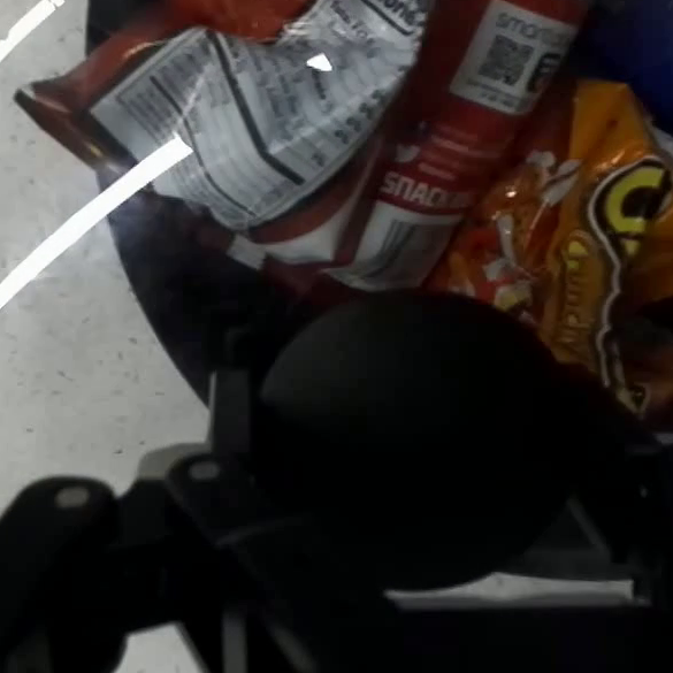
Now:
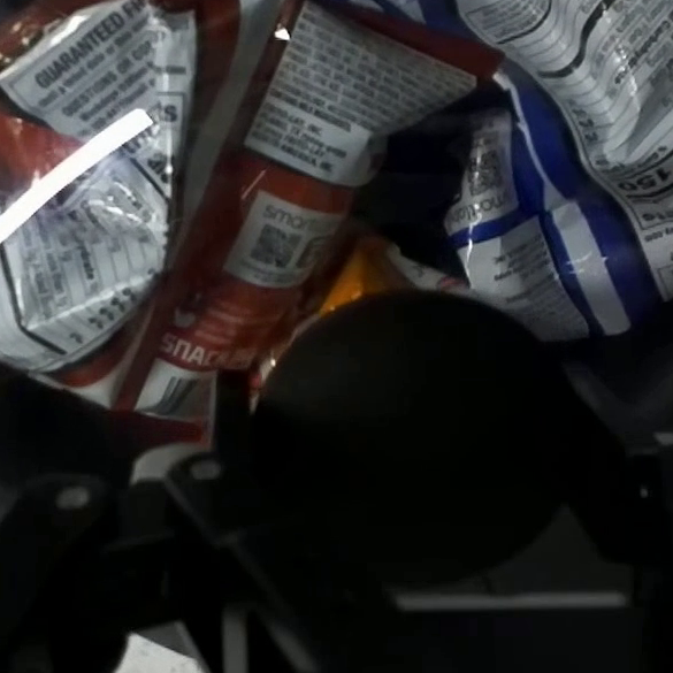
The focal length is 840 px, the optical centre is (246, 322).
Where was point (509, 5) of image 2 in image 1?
out of view
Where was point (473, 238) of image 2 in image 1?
out of view
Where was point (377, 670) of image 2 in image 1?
on the gripper
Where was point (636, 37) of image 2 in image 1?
out of view
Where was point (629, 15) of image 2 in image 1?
out of view
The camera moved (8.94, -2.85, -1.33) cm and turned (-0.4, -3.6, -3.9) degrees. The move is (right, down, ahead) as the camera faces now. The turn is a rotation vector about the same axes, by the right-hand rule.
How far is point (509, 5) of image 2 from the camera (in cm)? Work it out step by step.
Match in image 1: out of view, so can't triangulate
Depth by eye ≈ 22.3 cm
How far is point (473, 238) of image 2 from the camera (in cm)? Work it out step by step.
Match in image 1: out of view, so can't triangulate
Depth by eye ≈ 23.5 cm
